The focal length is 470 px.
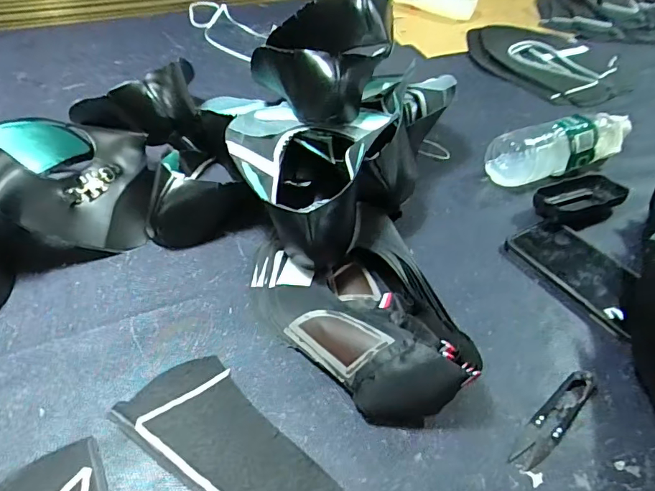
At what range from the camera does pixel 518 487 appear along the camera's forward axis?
0.319 m

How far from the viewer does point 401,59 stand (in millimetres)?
853

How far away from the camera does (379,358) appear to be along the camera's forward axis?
0.342 metres

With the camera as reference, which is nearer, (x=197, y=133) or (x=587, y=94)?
(x=197, y=133)

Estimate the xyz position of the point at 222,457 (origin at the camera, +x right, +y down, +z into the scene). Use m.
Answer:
(-0.073, 0.147, 0.322)

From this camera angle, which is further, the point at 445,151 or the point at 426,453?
the point at 445,151

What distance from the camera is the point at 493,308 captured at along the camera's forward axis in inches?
17.08

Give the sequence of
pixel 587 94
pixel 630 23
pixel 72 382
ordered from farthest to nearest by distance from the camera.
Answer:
pixel 630 23 > pixel 587 94 > pixel 72 382

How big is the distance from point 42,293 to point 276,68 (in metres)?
0.344

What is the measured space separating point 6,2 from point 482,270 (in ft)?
6.739

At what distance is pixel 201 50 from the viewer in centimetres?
81.4

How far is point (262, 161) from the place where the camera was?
470 millimetres

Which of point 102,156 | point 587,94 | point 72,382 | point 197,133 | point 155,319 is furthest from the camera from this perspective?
point 587,94

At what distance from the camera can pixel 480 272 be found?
47.0 cm

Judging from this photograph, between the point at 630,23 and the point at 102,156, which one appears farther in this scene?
the point at 630,23

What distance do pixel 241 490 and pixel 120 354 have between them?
0.151m

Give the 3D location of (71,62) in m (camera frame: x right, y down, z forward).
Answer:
(-0.417, -0.299, 0.758)

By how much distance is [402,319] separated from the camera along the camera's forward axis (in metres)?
0.361

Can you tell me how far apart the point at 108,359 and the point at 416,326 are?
245 millimetres

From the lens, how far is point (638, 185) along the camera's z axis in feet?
1.913

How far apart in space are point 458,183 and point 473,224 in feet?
0.257

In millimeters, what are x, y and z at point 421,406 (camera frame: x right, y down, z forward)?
(68, 117, 339)

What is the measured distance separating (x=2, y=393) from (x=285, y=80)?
40.3cm
